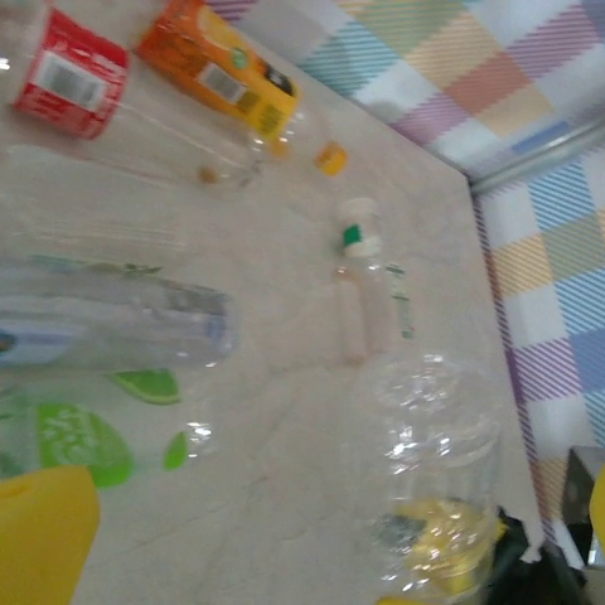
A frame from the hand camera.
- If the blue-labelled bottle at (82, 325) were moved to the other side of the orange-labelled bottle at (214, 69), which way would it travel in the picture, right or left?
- right
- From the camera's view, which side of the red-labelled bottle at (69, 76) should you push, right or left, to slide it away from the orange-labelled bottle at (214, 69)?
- right
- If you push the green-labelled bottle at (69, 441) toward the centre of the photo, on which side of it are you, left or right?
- left
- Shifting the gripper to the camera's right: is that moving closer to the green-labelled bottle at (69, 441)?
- no
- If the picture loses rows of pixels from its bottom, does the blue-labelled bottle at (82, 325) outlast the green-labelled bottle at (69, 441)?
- yes
